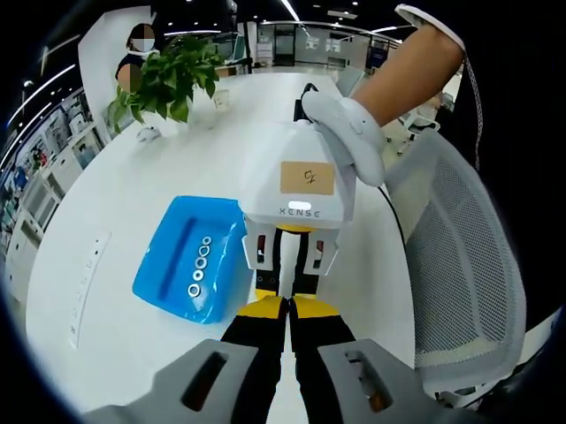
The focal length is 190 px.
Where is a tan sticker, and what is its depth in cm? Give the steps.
Position in the image: (302, 177)
Edges: (280, 176), (333, 179)
Size in pixels = √((333 − 280)² + (179 − 176)²) = 53 px
Real size ≈ 2.5 cm
Distance from the camera = focal length × real size / size in pixels = 190 × 2.5 / 53 = 9.0 cm
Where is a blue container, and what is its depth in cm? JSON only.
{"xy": [191, 220], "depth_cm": 28.6}
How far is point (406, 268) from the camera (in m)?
0.24
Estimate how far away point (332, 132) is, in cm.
8.8
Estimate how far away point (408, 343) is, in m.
0.17
